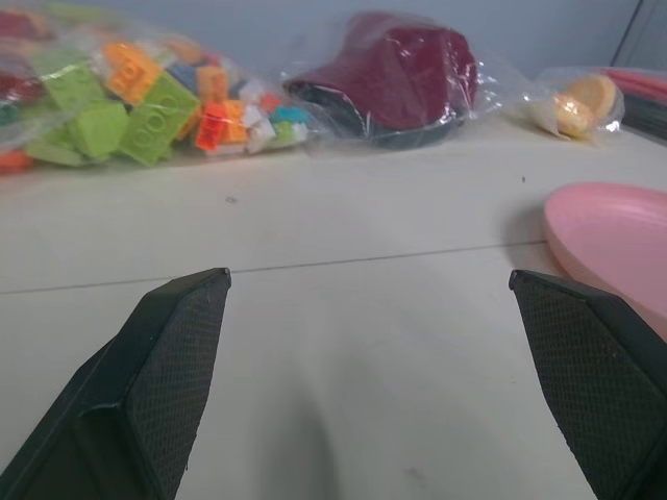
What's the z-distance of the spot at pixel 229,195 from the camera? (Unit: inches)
I'd estimate 12.0 in.
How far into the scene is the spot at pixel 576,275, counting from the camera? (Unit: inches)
Its depth is about 9.2 in.
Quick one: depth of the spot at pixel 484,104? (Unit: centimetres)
It's 49.2 cm away.
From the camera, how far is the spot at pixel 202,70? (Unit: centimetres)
35.9 cm or so.
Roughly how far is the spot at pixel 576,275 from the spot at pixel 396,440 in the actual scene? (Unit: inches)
The distance is about 6.0 in.
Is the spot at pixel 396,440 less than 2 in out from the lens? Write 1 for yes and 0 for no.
0
